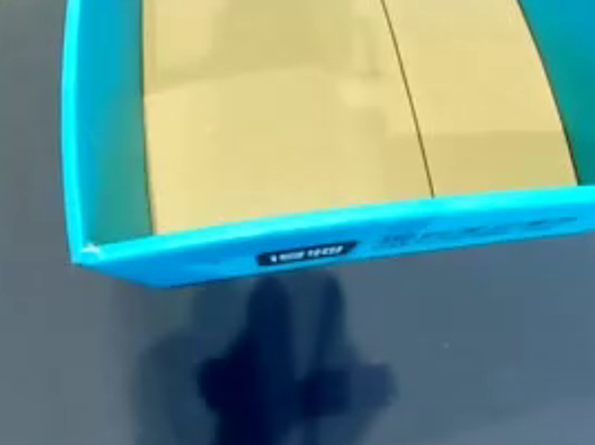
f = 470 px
How far does the camera sit from the surface at 215,32 in inches? A rough figure will do.
=> 15
In this picture, how far from the camera is the surface at 496,140 in inches? A rough figure will do.
=> 14
Does the surface at 290,198 appear closer to the camera than the surface at 193,268 in this picture?
=> nope
Where along the depth axis is the surface at 197,304, counting from the camera in inches? A rough figure will do.
=> 13
Find the distance between the surface at 242,187 and the camera. I need it in inches. A rough figure will do.
=> 14
Less than 30 inches between the lens and the surface at 489,149?
=> yep
Now find how far the surface at 197,304 is from the surface at 290,198. I need it in inches. A rough figure will do.
=> 4
I want to know how far the surface at 193,268 is from the surface at 496,140. I need it in inches. A rough figure will do.
=> 10
